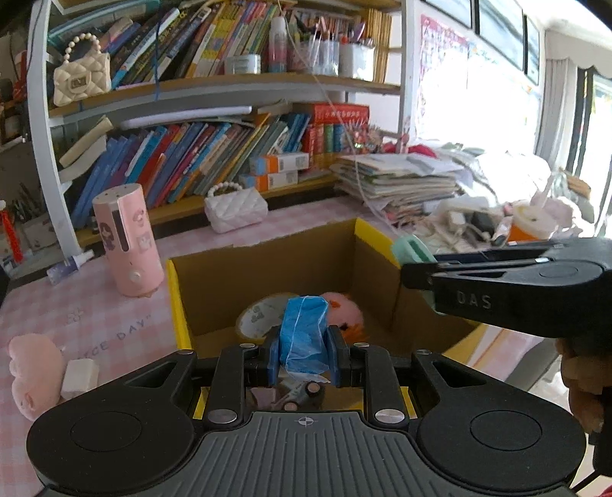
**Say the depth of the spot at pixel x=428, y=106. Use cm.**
About 119.2 cm.

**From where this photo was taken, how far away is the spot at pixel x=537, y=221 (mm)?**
About 354 mm.

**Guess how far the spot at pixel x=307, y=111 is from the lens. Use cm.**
About 74.7 cm.

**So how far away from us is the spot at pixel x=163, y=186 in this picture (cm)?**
About 59.0 cm.

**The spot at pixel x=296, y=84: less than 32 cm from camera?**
No.

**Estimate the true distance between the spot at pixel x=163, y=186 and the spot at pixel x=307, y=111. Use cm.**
About 45.3 cm.

